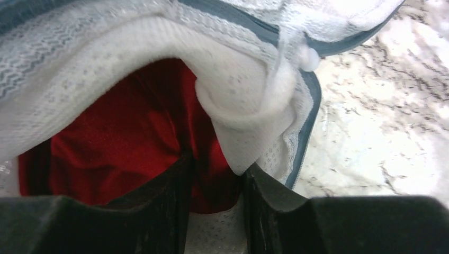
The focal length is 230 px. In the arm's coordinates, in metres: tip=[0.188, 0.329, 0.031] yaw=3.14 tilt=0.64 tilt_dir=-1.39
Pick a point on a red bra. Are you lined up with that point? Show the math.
Red bra: at (122, 133)
Going straight down, the gripper lands at: (215, 156)
Error right in the picture ≈ -0.055 m
Error up in the picture ≈ 0.018 m
Picture right, in the arm's axes = (cos(yaw), sin(yaw)) = (cos(3.14), sin(3.14)) = (-1.000, 0.002)
Picture up, in the arm's axes = (-sin(yaw), cos(yaw)) = (-0.002, -1.000)
Move = error right × picture right + error up × picture up = -0.055 × (-1.000, 0.002) + 0.018 × (-0.002, -1.000) = (0.055, -0.018) m
Target = tip + move = (0.188, 0.329) + (0.055, -0.018) = (0.243, 0.311) m
Distance to move = √(0.055² + (-0.018)²) = 0.058 m
Lined up (within 0.02 m)? 0.058 ≥ 0.02, so no
